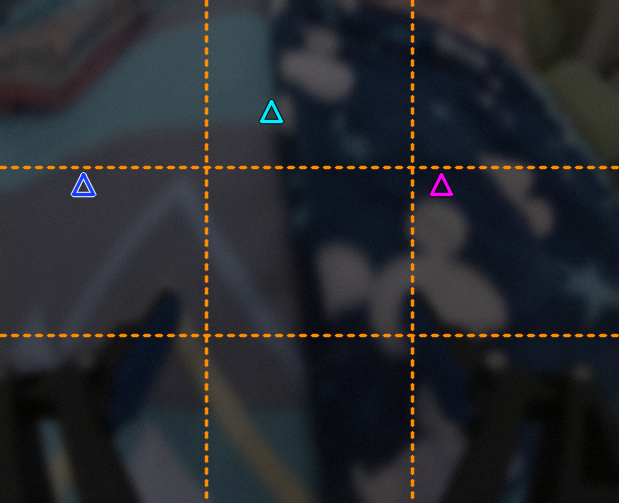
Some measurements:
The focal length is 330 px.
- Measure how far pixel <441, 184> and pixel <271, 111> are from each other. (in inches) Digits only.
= 4.9
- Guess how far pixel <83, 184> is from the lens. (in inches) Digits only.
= 6.4
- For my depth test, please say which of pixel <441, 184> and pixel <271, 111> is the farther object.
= pixel <271, 111>
